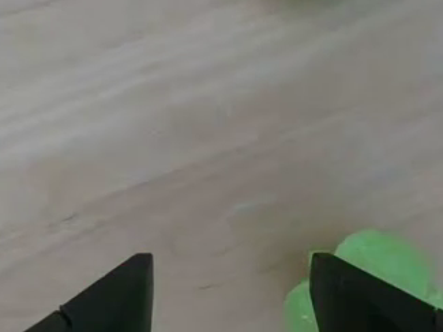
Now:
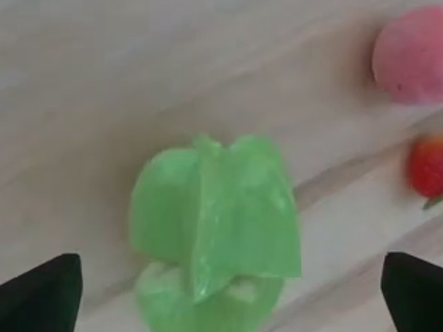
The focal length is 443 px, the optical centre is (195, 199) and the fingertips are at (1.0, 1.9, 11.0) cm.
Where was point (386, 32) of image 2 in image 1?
out of view
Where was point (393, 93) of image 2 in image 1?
out of view
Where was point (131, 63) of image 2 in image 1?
[356, 191]
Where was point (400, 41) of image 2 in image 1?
out of view
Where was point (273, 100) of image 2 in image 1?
out of view
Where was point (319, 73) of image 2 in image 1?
out of view
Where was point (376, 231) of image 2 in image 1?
out of view
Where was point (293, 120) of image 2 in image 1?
out of view
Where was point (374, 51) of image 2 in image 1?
out of view
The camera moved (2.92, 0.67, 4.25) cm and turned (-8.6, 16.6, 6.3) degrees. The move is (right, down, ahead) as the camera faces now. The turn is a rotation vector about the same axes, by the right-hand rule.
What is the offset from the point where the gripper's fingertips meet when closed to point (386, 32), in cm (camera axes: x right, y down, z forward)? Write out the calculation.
Match in image 1: out of view, so can't triangulate
Depth ~ 14.7 cm
Right of the camera = (x - centre x) * depth / focal length = (386 - 195) * 14.7 / 443 = 6.3 cm
Down from the camera = (y - centre y) * depth / focal length = (32 - 199) * 14.7 / 443 = -5.5 cm
From the fingertips = (right, down, depth) - fingertips = (6.3, -5.5, 14.7) - (1.0, 1.9, 11.0) = (5.3, -7.4, 3.7) cm
Between the fingers? no
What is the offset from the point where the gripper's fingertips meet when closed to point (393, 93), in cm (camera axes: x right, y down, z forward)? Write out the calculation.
Match in image 1: out of view, so can't triangulate
Depth ~ 14.8 cm
Right of the camera = (x - centre x) * depth / focal length = (393 - 195) * 14.8 / 443 = 6.6 cm
Down from the camera = (y - centre y) * depth / focal length = (93 - 199) * 14.8 / 443 = -3.5 cm
From the fingertips = (right, down, depth) - fingertips = (6.6, -3.5, 14.8) - (1.0, 1.9, 11.0) = (5.6, -5.4, 3.8) cm
Between the fingers? no
